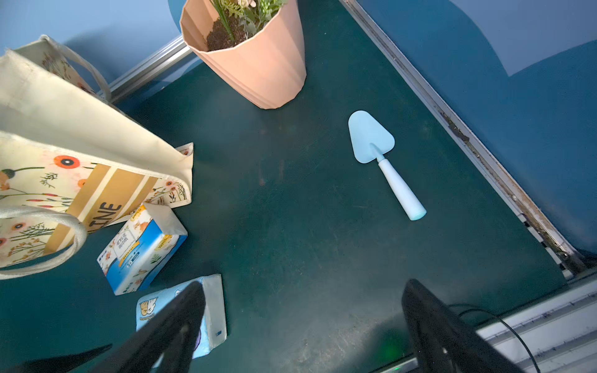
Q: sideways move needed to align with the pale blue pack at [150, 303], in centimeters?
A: 25.7 cm left
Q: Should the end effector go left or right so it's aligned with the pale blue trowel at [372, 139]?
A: right
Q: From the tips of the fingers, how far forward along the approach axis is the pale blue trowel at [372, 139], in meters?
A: 0.312 m
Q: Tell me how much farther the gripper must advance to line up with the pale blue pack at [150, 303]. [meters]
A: 0.165 m
